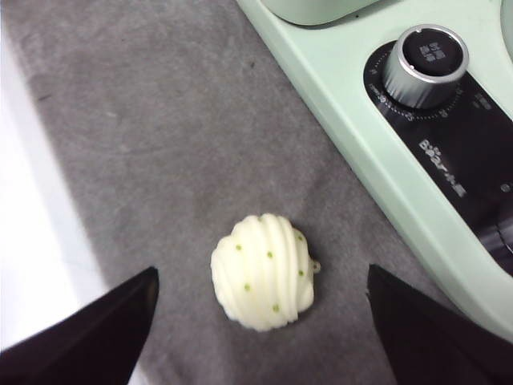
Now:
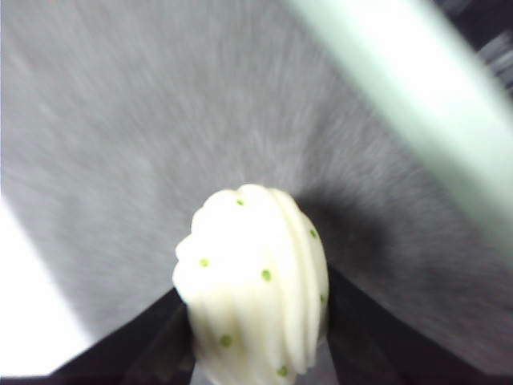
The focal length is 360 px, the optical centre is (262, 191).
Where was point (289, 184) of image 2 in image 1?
[292, 221]
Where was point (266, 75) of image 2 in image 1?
[283, 146]
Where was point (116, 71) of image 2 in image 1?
[179, 129]
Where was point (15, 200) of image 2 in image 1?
[86, 208]
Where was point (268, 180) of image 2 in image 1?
[277, 212]
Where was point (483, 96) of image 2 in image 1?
[417, 169]
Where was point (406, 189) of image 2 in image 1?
[374, 234]
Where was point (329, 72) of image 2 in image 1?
[327, 150]
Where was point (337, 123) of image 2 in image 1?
[329, 183]
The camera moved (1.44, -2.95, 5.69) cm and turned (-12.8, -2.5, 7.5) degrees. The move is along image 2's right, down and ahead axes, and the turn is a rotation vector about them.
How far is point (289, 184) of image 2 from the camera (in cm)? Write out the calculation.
Same point in image 1: (292, 221)
Lens distortion: small
Corrected for the turn = (292, 221) rotated by (12.8, 2.5, -7.5) degrees = (307, 135)
Disparity in y = 135 − 184 = -49 px
Pixels from centre = 135 − 191 = -56 px
Depth = (focal length × move down − pixels from centre × move ahead) ÷ disparity = (360 × (-2.95) − (-56) × 5.69) ÷ (-49) = (-1062 − (-318.64)) ÷ (-49) = -743.36 ÷ (-49) = 15.2 cm
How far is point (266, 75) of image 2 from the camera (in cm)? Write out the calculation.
Same point in image 1: (283, 146)
Lens distortion: small
Corrected for the turn = (283, 146) rotated by (12.8, 2.5, -7.5) degrees = (289, 57)
Disparity in x = 289 − 266 = 23 px
Pixels from centre = 289 − 262 = 27 px
Depth = (focal length × move right − pixels from centre × move ahead) ÷ disparity = (360 × 1.44 − 27 × 5.69) ÷ 23 = (518.4 − 153.63) ÷ 23 = 364.77 ÷ 23 = 15.9 cm
